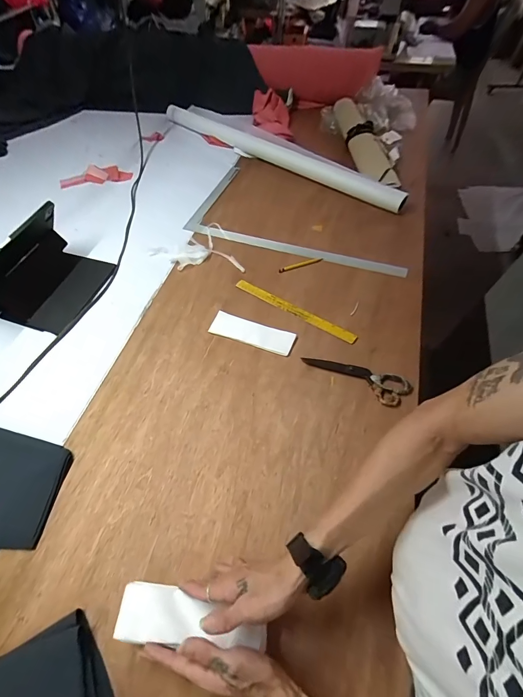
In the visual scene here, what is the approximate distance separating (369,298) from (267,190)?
1.861 ft

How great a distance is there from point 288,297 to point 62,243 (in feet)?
2.010

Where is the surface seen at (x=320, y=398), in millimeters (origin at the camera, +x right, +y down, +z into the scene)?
(109, 99, 631)

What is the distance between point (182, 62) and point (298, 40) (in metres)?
1.235

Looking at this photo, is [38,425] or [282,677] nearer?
[282,677]

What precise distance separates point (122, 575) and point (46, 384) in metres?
0.415

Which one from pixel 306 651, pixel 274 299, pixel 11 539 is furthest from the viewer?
pixel 274 299

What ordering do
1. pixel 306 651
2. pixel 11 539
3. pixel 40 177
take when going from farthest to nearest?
pixel 40 177, pixel 11 539, pixel 306 651

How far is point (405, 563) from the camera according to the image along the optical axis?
0.393 meters

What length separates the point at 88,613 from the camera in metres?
0.421

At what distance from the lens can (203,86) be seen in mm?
1298

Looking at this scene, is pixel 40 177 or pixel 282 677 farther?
pixel 40 177

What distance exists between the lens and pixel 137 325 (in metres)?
0.742

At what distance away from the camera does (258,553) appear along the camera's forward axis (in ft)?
1.563

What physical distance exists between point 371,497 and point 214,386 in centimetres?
36.0

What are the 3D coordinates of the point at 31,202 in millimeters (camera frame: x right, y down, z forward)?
(-791, -497, 1070)

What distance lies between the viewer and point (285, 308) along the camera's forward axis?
2.517 feet

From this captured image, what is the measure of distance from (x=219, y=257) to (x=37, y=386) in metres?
0.536

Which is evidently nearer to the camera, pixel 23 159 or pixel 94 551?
pixel 94 551

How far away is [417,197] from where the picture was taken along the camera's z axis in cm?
99.5

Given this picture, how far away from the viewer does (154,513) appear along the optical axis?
0.504m

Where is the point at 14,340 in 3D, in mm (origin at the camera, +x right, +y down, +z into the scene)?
(-579, -18, 707)

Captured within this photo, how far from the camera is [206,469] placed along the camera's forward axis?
0.548m
